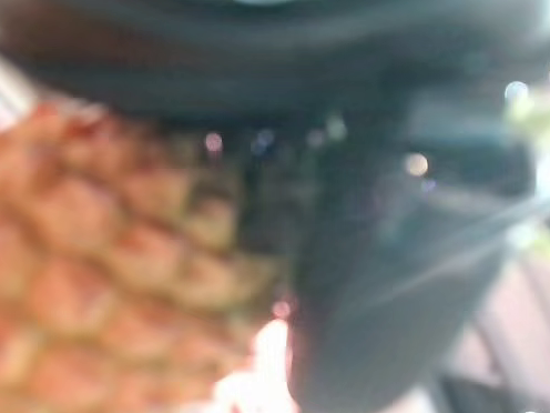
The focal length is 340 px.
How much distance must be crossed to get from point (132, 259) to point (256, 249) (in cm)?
2.3

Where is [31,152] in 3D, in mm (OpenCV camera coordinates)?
(-45, -10, 62)

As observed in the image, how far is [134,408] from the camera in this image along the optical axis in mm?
66

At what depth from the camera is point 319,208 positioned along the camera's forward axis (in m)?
0.058

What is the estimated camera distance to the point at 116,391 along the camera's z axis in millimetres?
62

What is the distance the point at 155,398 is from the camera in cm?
6.7

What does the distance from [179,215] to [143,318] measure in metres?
0.020

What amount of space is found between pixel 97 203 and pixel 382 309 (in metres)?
0.051

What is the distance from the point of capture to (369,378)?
61mm

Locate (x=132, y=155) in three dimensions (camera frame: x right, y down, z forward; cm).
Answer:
(-2.6, -0.9, 6.2)

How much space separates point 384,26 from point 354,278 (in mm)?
37

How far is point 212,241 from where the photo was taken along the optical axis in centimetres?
6.3

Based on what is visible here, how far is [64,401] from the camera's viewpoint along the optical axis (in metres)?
0.058

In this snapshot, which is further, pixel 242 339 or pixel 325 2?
pixel 242 339

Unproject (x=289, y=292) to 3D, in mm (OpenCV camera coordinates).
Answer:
(3, 16, 61)

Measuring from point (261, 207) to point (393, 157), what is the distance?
2.5 centimetres

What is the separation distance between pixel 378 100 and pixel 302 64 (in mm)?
14

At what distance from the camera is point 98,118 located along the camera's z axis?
0.209ft

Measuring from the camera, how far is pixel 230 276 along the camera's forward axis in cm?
6.4
